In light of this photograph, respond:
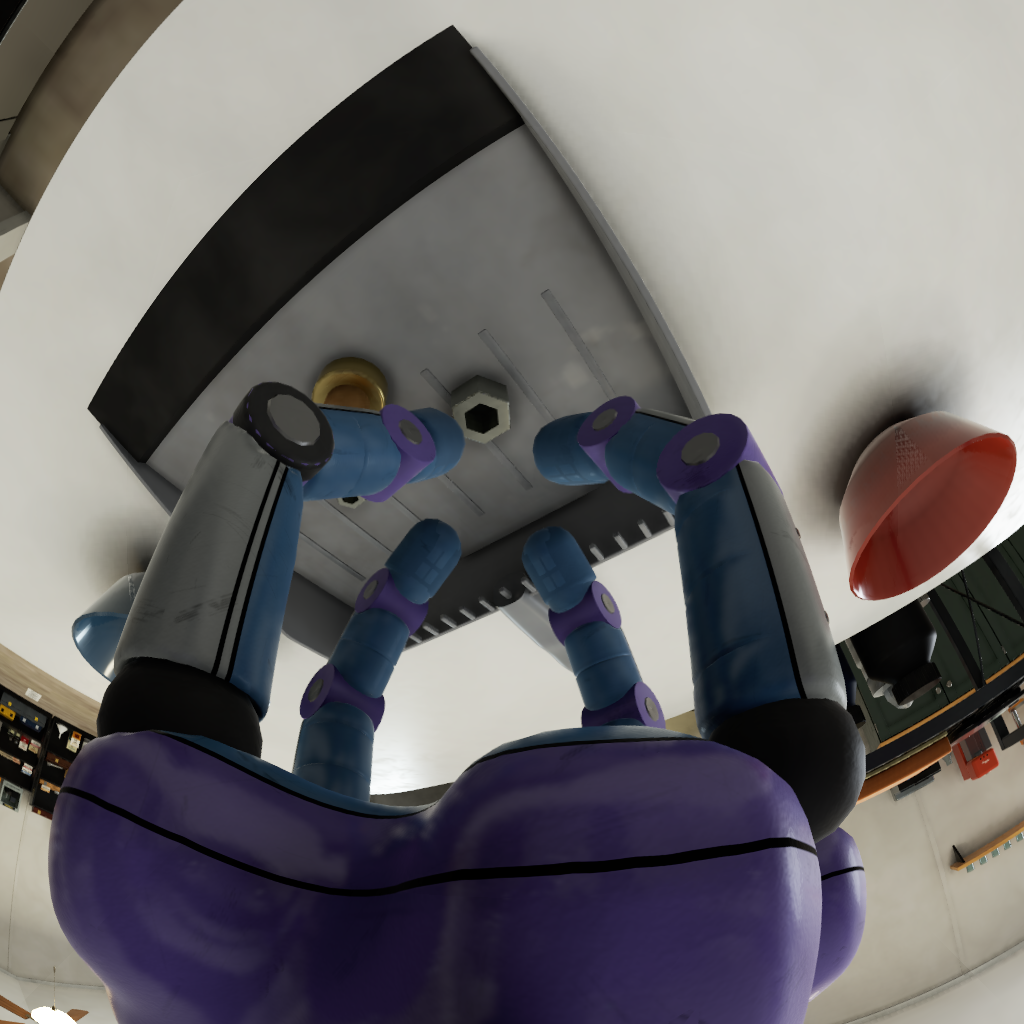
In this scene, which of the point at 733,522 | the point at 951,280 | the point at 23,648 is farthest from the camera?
the point at 23,648

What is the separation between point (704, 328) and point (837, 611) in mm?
365

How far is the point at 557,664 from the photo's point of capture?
39.9cm

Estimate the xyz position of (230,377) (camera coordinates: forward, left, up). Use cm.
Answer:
(18.6, 12.4, 5.9)

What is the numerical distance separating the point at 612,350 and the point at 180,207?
0.19 metres

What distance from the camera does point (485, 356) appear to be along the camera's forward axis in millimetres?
197

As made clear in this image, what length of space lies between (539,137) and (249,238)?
4.40 inches

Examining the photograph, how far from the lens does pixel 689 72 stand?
11.9 cm

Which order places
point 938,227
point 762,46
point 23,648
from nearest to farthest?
1. point 762,46
2. point 938,227
3. point 23,648

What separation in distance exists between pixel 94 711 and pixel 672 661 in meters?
4.38

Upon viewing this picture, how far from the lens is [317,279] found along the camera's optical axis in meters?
0.16

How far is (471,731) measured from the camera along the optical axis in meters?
0.50

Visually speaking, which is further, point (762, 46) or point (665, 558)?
point (665, 558)

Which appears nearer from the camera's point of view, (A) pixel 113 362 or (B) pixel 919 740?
(A) pixel 113 362

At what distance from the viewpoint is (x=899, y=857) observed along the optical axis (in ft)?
4.84

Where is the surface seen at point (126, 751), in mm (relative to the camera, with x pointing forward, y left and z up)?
(34, 38, -24)

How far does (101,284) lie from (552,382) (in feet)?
0.69

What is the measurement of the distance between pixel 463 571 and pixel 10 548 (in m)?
0.37

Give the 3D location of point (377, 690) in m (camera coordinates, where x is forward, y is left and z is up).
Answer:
(0.151, 0.045, -0.059)

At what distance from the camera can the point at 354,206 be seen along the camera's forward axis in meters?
0.14

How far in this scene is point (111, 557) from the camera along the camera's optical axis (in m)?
0.26

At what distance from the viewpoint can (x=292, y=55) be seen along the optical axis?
10.4 centimetres
